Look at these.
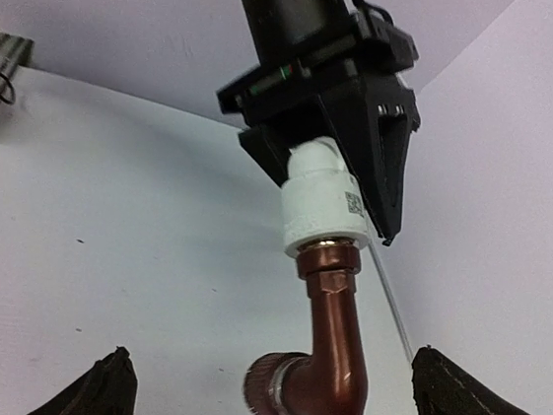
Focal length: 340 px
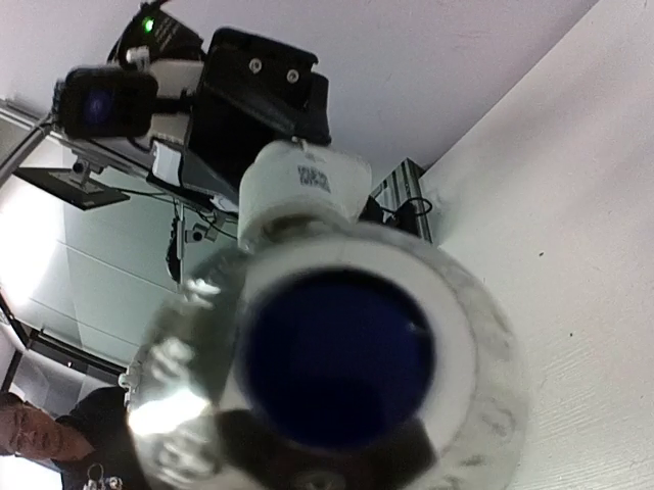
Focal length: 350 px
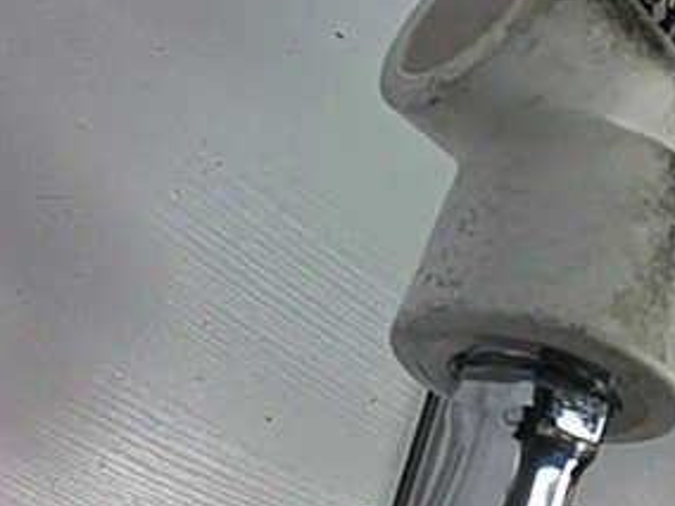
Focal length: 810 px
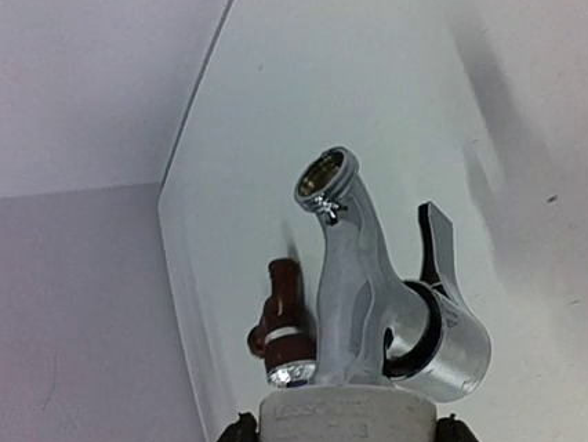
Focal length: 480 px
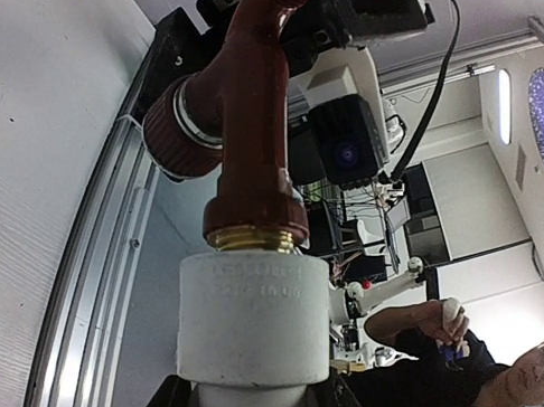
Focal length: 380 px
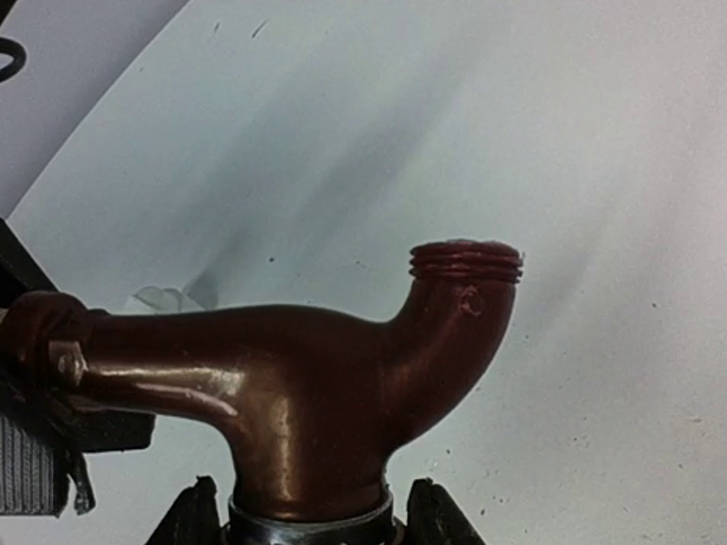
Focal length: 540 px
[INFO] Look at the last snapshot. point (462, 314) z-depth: 8.7 cm
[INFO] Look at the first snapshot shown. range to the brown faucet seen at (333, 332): 12.1 cm
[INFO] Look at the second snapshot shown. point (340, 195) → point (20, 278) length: 288.2 cm
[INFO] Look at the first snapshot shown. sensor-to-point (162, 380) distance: 31.5 cm
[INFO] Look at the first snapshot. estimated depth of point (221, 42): 52.2 cm
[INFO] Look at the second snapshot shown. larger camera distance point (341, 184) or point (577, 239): point (577, 239)
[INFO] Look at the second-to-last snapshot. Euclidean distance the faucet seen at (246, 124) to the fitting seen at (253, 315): 5.3 cm
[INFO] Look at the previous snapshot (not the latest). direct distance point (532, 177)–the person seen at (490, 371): 423.9 cm
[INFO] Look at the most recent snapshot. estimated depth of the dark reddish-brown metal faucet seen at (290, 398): 8.2 cm
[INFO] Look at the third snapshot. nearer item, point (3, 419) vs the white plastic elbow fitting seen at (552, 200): the white plastic elbow fitting seen at (552, 200)
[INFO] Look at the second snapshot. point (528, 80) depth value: 45.6 cm
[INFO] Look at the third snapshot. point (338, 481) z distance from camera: 35.6 cm
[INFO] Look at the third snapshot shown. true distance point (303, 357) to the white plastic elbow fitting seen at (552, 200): 28.4 cm
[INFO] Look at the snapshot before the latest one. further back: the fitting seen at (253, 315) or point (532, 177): point (532, 177)
